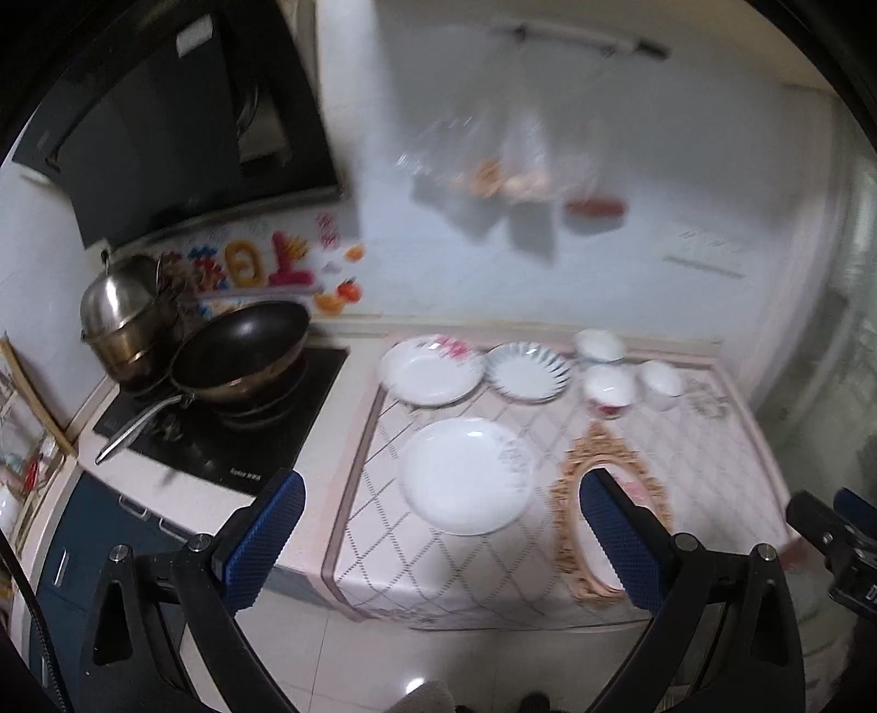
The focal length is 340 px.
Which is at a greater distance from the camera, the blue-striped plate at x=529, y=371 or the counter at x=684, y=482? It's the blue-striped plate.
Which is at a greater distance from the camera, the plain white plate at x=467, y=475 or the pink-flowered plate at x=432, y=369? It's the pink-flowered plate.
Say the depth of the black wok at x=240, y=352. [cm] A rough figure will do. 64 centimeters, roughly.
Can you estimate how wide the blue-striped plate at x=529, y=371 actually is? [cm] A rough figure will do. My estimate is 18 centimeters.
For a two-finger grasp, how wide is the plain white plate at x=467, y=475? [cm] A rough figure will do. 21 centimeters
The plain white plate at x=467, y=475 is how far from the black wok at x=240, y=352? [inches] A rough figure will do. About 21 inches.
